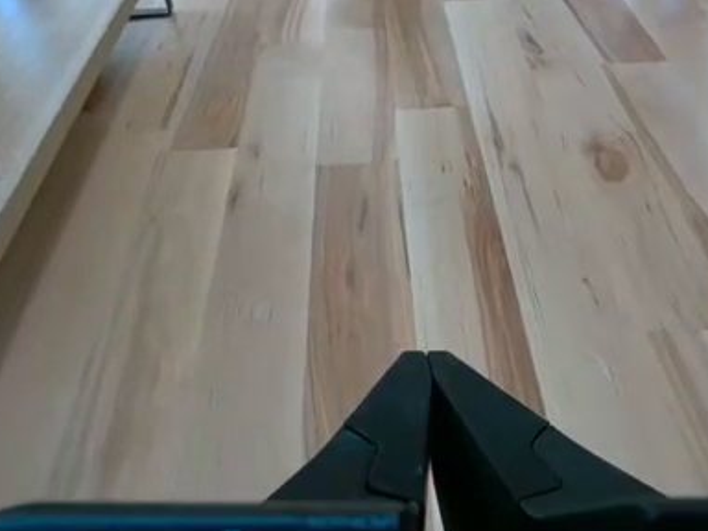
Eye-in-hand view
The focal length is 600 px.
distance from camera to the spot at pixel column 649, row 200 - 29cm.
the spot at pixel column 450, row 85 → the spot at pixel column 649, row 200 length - 14cm.
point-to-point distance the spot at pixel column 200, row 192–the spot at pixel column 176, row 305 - 7cm.
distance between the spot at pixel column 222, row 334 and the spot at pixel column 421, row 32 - 28cm.
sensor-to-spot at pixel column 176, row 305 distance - 26cm.
